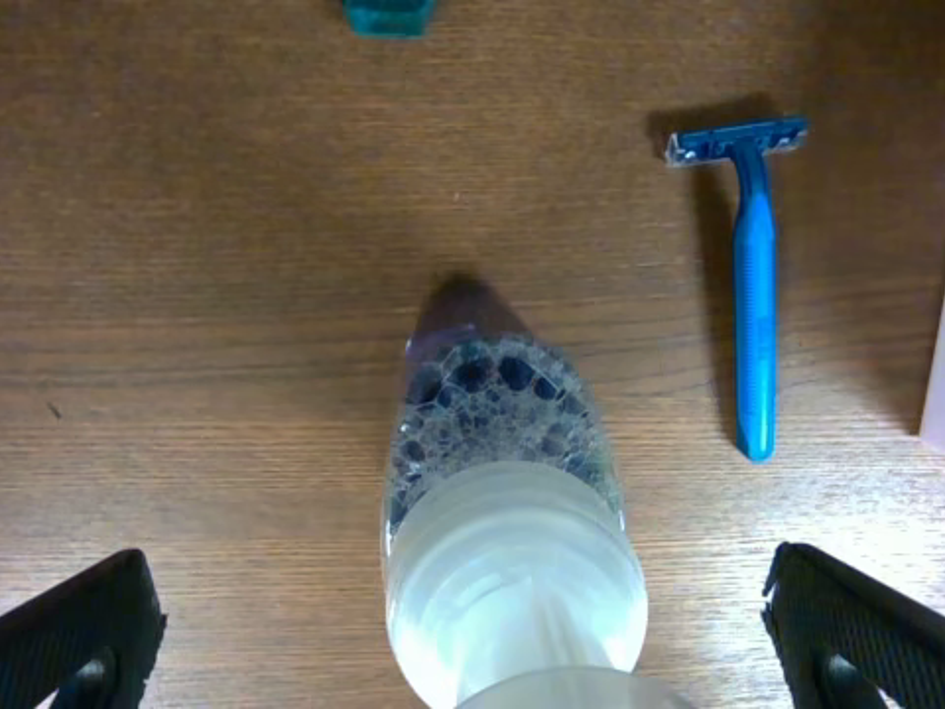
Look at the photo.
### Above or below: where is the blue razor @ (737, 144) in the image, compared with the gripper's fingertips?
above

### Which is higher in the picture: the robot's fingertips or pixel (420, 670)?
the robot's fingertips

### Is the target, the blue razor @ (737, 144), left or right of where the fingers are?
right

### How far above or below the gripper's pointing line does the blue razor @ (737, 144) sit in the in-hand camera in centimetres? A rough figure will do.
4 centimeters up

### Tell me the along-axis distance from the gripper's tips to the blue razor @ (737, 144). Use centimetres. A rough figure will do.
14 centimeters

